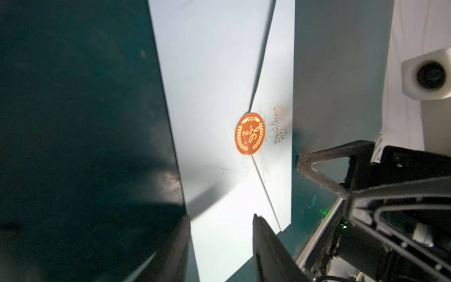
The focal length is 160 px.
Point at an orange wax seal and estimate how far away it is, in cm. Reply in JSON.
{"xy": [249, 132], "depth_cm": 11.7}
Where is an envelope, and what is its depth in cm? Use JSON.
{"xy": [215, 42], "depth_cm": 8.9}
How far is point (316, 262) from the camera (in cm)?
23.8
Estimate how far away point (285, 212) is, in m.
0.172
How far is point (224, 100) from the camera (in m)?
0.099
